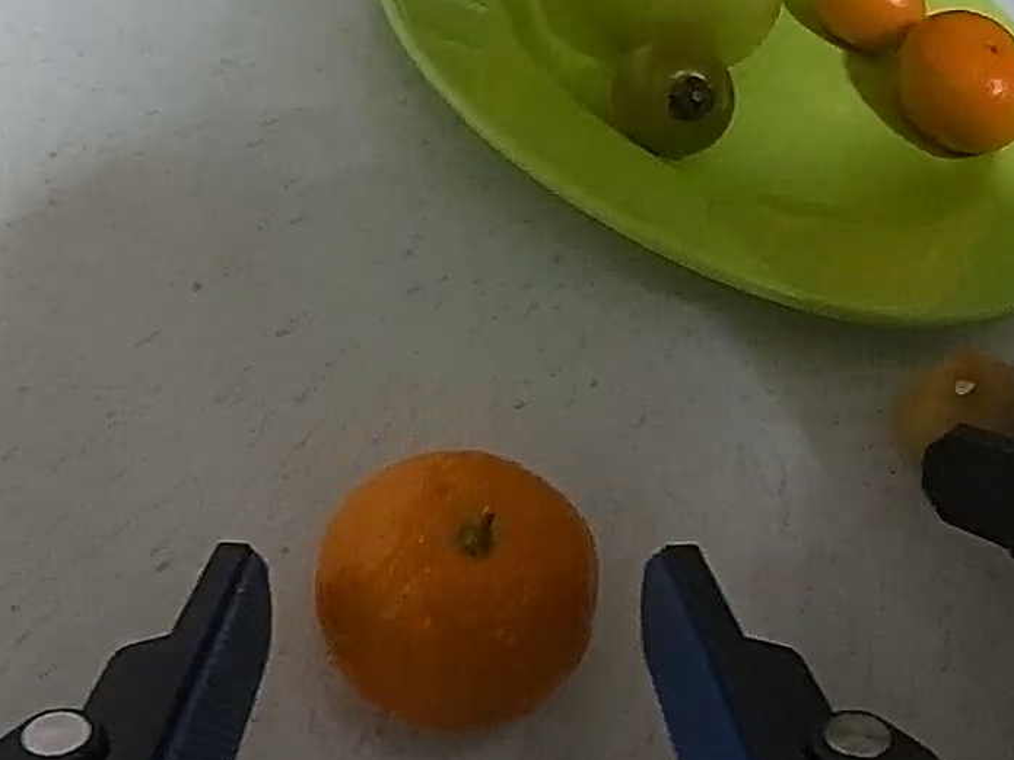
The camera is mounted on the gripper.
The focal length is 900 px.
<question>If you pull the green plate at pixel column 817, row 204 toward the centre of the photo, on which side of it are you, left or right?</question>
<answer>Left</answer>
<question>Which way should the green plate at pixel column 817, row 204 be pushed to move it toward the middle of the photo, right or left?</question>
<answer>Left</answer>
